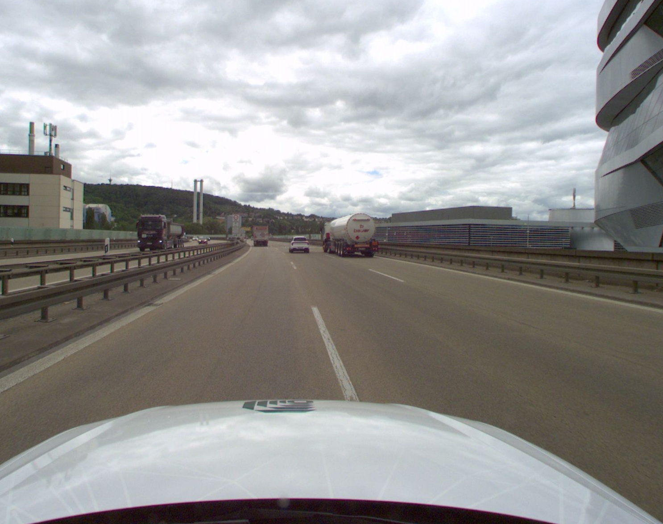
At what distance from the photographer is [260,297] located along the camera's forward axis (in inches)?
434

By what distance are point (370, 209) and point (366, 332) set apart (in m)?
25.8

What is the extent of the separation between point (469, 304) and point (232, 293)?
596 centimetres

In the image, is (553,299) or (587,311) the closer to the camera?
(587,311)

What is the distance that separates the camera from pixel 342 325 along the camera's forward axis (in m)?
7.63

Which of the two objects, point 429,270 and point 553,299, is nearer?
point 553,299

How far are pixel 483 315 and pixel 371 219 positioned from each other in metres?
23.9

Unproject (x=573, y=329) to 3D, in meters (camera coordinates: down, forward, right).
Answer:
(1.07, 7.89, 3.92)

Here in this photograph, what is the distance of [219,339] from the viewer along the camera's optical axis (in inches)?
256

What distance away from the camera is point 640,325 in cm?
831

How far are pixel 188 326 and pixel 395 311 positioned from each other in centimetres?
421

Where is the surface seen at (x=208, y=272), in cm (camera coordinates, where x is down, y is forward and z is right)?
(45, 1891, -563)

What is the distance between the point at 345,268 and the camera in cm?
2233

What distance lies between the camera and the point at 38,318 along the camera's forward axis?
278 inches

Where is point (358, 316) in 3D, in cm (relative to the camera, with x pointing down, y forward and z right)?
(103, 862, 45)

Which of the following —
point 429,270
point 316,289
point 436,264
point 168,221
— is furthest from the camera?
point 168,221

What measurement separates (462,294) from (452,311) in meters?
2.87

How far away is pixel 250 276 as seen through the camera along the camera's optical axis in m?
17.0

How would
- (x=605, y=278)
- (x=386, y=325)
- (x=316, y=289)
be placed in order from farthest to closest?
(x=605, y=278) → (x=316, y=289) → (x=386, y=325)

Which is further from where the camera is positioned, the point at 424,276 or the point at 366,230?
the point at 366,230

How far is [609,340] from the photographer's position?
710cm

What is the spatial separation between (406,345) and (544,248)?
13.4 meters

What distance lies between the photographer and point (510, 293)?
12638mm
